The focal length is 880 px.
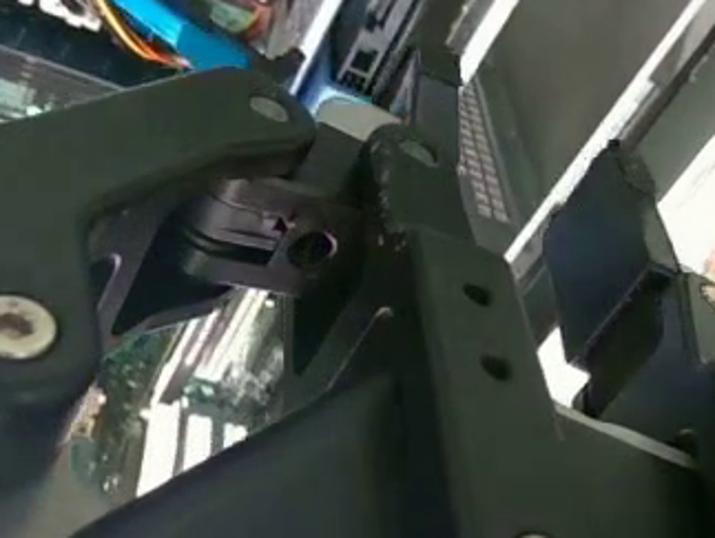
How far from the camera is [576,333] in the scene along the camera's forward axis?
0.448ft

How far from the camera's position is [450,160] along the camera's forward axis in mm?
121

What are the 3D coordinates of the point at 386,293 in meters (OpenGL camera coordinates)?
(0.003, -0.003, -0.097)

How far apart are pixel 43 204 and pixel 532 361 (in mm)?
48

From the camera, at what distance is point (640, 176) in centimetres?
14.7

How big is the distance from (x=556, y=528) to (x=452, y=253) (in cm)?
3.4

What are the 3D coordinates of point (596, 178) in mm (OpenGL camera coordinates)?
(42, 16, -151)

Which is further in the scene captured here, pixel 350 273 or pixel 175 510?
pixel 350 273

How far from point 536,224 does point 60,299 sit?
0.193 meters

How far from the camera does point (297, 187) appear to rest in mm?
111

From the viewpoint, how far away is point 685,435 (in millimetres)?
100

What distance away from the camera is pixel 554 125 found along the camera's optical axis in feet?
0.984

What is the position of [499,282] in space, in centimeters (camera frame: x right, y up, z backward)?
(1.5, -0.1, -9.5)

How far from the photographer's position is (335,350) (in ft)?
0.359

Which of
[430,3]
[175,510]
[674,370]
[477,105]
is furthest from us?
[477,105]

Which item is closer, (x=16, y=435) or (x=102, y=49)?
(x=16, y=435)

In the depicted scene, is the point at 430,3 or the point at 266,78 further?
the point at 430,3

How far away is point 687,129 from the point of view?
222mm

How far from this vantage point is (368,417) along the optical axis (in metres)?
0.083

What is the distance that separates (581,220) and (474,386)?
7.8 cm

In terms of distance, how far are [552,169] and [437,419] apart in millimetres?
231

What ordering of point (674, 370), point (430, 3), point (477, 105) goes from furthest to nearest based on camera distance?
1. point (477, 105)
2. point (430, 3)
3. point (674, 370)

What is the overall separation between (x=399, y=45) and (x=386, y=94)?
0.015 metres
